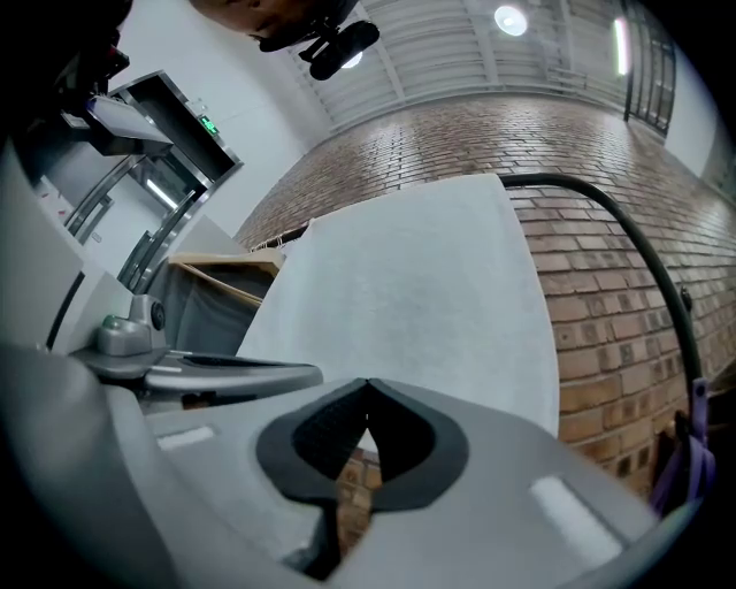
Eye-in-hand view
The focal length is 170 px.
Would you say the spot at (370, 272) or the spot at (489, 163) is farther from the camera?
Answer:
spot at (489, 163)
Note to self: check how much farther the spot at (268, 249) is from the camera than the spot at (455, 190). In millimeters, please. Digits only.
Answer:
189
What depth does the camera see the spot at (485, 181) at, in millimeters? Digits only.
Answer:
246
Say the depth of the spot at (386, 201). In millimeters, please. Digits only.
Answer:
328
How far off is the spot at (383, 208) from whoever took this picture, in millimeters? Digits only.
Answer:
323
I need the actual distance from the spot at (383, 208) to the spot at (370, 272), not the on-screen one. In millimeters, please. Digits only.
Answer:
148
